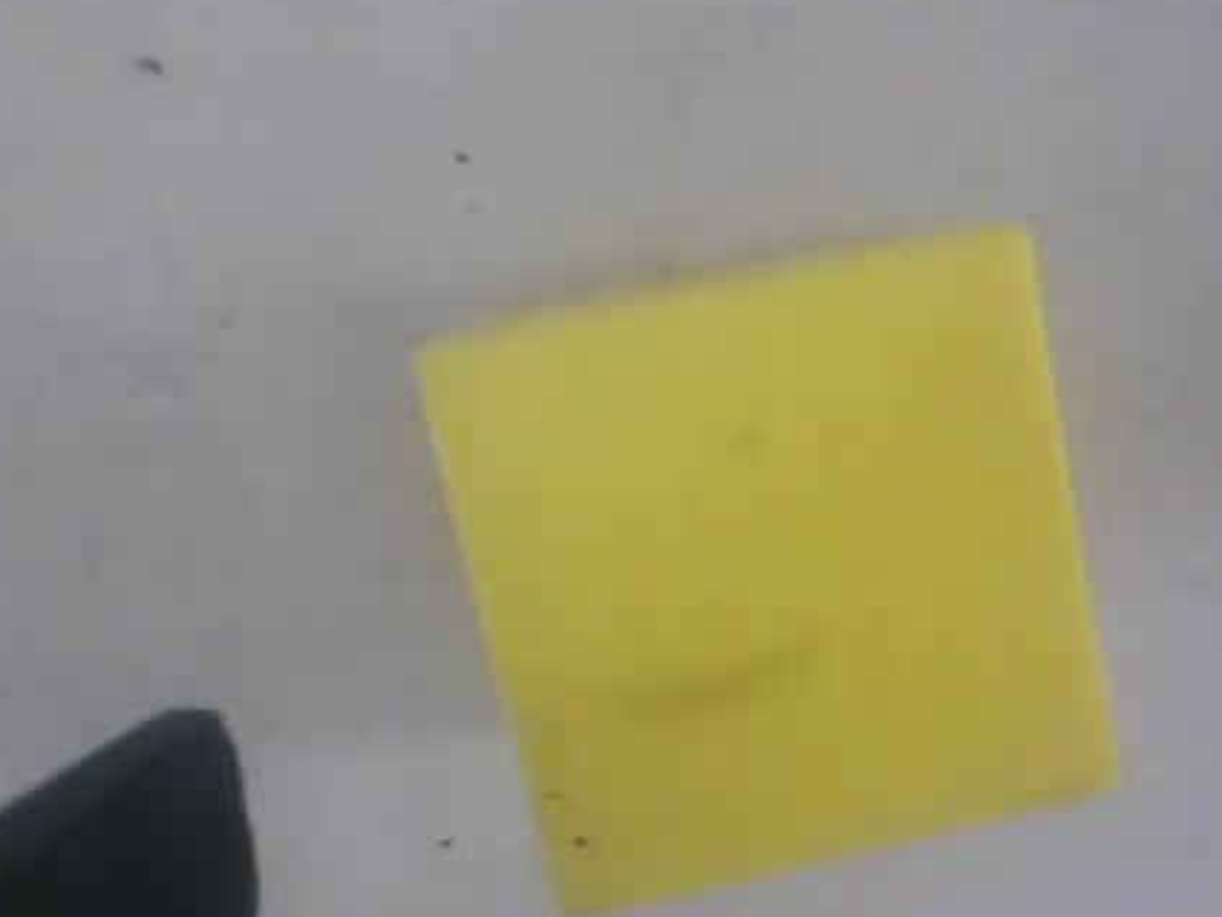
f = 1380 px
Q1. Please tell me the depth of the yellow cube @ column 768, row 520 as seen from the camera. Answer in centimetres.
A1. Estimated at 13.2 centimetres.

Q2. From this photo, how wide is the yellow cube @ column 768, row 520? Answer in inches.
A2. That'd be about 2.3 inches.

